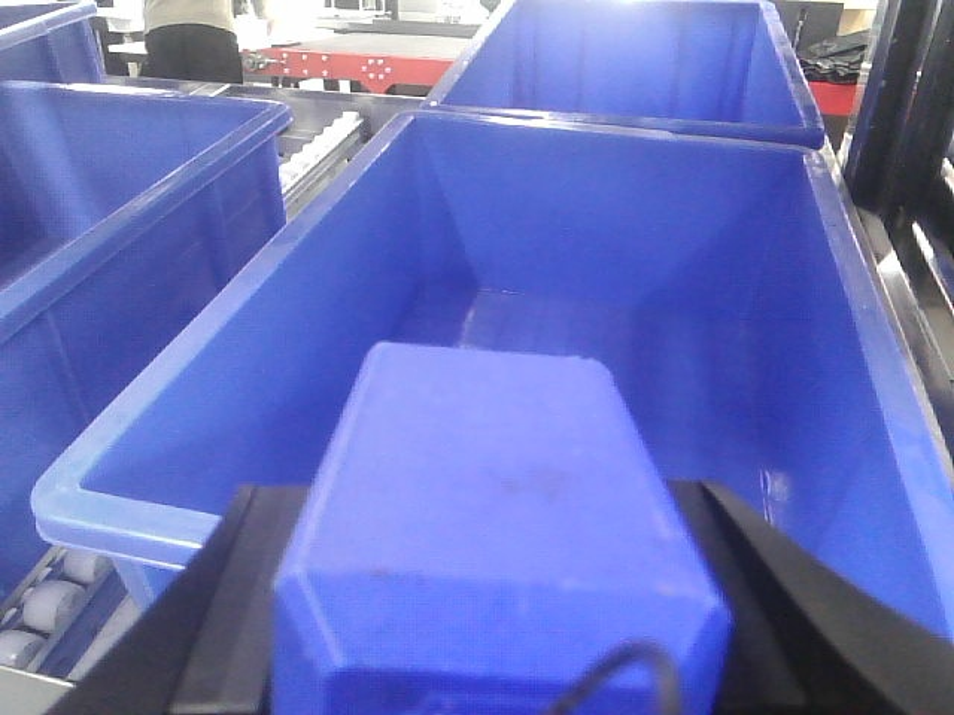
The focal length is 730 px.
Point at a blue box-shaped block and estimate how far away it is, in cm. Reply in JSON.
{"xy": [677, 66], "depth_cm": 104.0}
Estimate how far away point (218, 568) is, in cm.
8.6
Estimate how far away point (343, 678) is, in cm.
6.0
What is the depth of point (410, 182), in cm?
65.0
